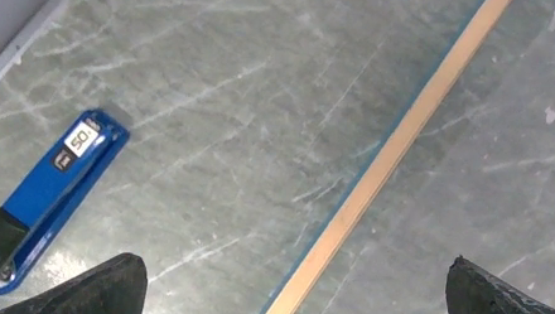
Looking through the camera, the surface at (251, 257) is about 40.6 cm away.
The surface at (541, 227) appears at a camera distance of 41.5 cm.
The 3D distance between the surface at (541, 227) and the surface at (251, 257) comes to 23.0 cm.
The straight-line distance between the surface at (497, 117) and the surface at (401, 153) is 8.4 cm.
The z-distance from the camera to the surface at (236, 260) is 40.5 cm.
As far as I can tell, the surface at (497, 117) is 41.4 cm from the camera.
